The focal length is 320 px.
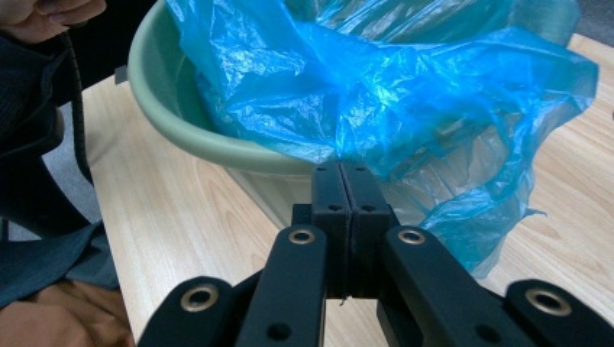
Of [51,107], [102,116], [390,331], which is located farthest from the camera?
[102,116]

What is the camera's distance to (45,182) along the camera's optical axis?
422 mm

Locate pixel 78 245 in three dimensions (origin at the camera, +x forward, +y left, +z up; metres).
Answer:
(0.392, 0.286, -0.091)

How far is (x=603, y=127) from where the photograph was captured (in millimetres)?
313

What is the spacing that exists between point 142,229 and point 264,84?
26.1 cm

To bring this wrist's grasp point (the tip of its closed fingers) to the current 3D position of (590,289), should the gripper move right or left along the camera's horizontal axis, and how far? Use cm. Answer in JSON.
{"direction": "right", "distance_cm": 20.7}

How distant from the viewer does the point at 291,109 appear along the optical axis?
0.475ft

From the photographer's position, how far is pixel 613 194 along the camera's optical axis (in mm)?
275

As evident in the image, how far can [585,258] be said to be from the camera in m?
0.251

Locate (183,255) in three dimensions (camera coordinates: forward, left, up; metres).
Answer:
(0.317, 0.124, -0.083)

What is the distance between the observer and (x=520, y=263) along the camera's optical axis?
257mm

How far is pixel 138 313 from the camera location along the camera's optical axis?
0.290 meters

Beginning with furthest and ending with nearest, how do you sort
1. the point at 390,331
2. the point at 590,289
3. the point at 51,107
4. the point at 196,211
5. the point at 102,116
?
the point at 102,116, the point at 51,107, the point at 196,211, the point at 590,289, the point at 390,331

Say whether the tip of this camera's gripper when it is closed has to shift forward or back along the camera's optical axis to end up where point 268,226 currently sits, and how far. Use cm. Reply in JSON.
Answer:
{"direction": "forward", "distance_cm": 20.5}

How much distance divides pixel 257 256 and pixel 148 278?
0.365 feet

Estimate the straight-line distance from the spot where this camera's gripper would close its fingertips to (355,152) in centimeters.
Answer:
2.0

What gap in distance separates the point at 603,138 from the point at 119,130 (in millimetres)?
574

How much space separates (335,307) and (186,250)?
160mm

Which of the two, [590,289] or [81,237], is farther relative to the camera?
[81,237]

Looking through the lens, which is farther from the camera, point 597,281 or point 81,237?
point 81,237

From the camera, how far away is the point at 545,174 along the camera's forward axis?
296mm

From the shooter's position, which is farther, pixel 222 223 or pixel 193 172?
pixel 193 172

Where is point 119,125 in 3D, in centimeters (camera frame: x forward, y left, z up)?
(45.1, 27.0, 6.9)

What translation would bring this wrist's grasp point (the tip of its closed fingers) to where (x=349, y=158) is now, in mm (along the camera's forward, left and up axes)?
(9, -8, 12)

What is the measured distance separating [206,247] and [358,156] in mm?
243

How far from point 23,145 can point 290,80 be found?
36.4 cm

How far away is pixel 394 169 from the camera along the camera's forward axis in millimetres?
128
